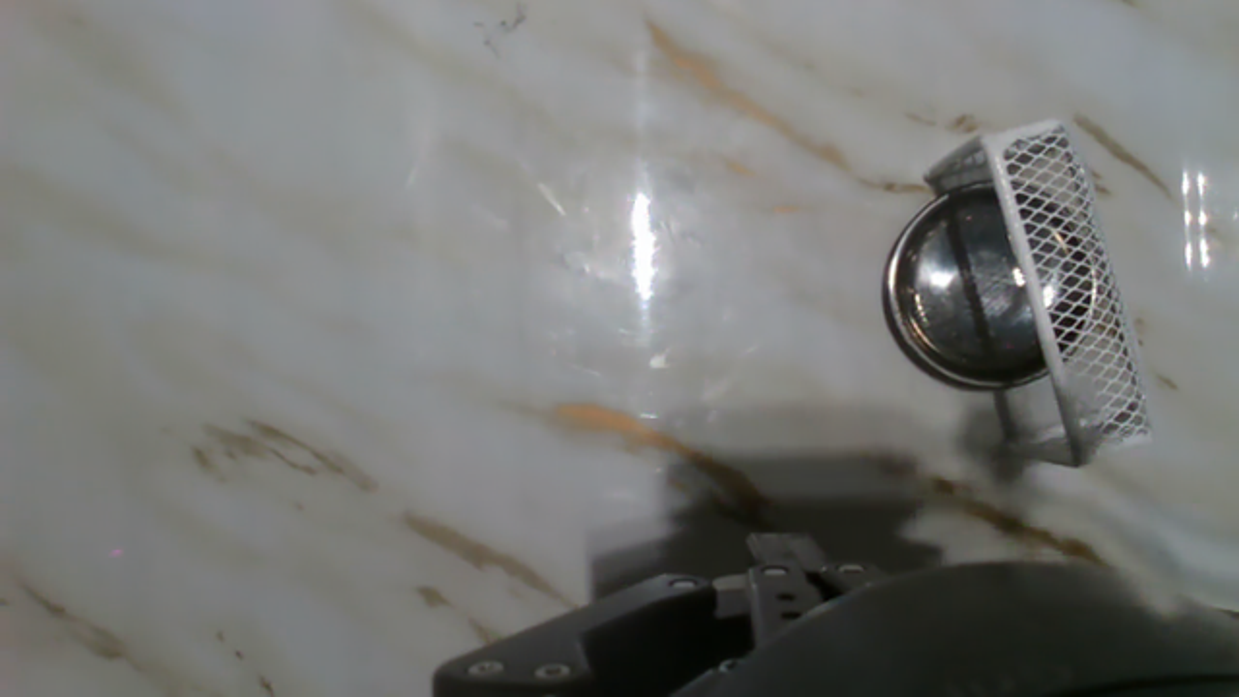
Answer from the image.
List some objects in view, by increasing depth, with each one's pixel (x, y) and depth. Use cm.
white wire mesh basket: [1046, 194], 29.0 cm
shiny metal bowl: [957, 303], 34.5 cm

